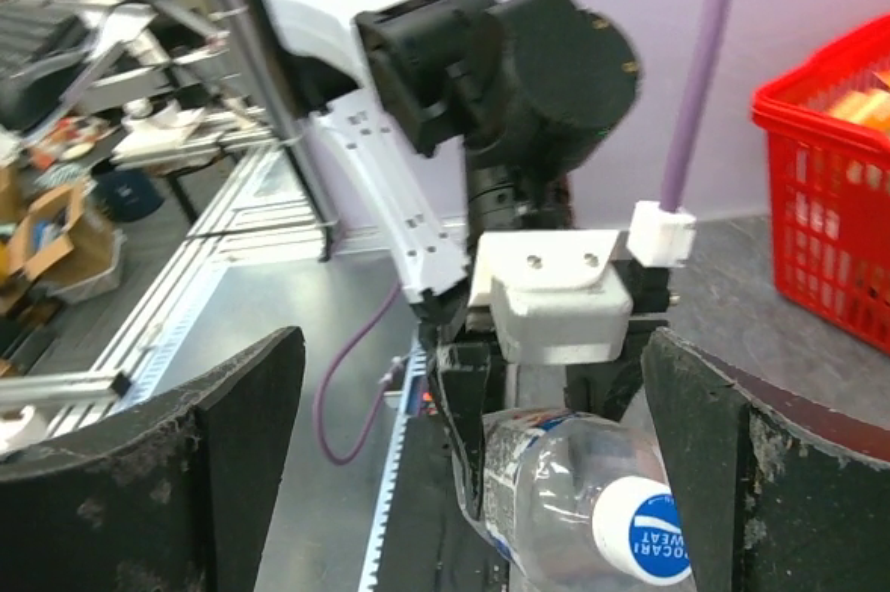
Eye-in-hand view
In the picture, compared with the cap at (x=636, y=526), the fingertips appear higher.
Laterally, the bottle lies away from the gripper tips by 4 centimetres right.
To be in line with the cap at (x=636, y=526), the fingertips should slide 5 centimetres right.
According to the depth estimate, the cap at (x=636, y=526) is 18 centimetres from the camera.
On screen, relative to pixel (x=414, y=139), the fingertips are lower.
